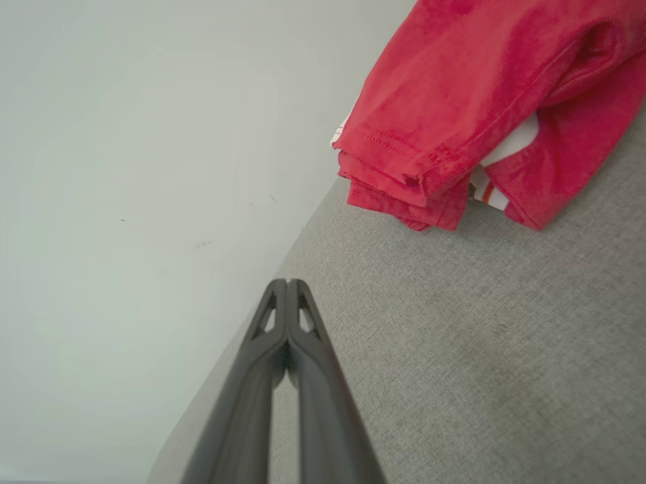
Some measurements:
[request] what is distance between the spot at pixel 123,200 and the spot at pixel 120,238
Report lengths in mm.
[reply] roughly 48 mm
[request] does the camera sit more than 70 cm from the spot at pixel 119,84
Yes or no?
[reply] No.
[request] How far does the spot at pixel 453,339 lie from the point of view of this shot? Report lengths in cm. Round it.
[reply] Its depth is about 18 cm.
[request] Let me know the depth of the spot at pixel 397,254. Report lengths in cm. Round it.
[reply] Close to 25 cm.
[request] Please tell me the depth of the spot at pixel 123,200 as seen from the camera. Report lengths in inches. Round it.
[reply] Roughly 15 in from the viewpoint.
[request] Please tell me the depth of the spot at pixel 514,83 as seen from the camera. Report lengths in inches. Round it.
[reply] The spot at pixel 514,83 sits about 5 in away.
